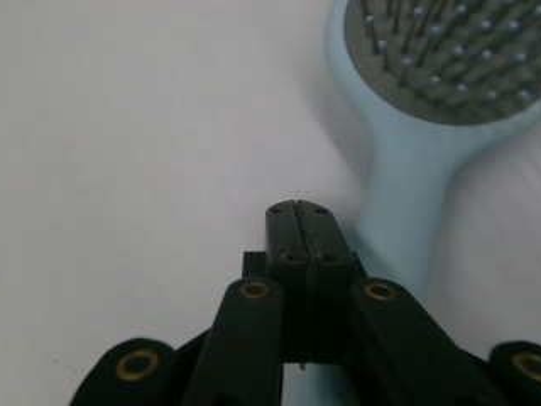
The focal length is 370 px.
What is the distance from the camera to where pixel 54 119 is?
0.457ft

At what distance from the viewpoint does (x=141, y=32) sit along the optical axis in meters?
0.14

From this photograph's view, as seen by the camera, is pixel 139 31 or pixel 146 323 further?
pixel 139 31

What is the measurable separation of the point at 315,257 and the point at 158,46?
11.1 cm

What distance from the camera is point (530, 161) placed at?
4.55 inches

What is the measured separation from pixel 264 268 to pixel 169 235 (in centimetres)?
5.2

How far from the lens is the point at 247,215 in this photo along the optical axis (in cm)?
12.2

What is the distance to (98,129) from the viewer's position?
0.14 meters

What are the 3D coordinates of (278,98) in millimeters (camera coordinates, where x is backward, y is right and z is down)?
(-130, 3, -37)

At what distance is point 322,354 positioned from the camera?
75 mm

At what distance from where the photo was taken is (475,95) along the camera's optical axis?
0.330 ft

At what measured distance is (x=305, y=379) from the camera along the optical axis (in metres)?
0.08

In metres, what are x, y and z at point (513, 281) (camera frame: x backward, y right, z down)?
(-0.108, 0.070, 0.023)

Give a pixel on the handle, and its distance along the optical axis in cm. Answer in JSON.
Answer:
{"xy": [408, 210], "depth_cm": 8.6}

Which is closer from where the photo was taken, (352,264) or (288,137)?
(352,264)

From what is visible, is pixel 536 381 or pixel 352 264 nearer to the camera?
pixel 536 381

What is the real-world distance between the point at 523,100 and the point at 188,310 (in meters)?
0.11
